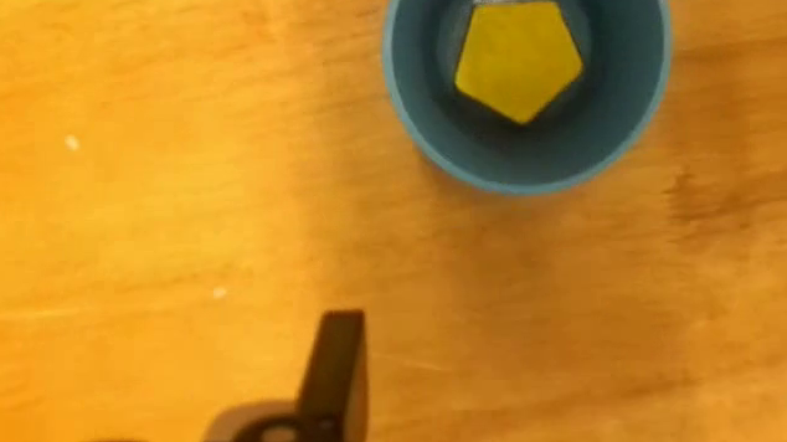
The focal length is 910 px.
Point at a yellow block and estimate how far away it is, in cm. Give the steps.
Position in the image: (518, 58)
Endpoints: (492, 111), (548, 0)
Size in the image = sqrt((548 - 492)^2 + (111 - 0)^2) = 124 px
Real size: about 4.2 cm
Depth = focal length * real size / size in the image = 910 * 4.2 / 124 = 30.8 cm
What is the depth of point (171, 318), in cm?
35.5
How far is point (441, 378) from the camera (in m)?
0.356
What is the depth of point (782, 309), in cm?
34.5
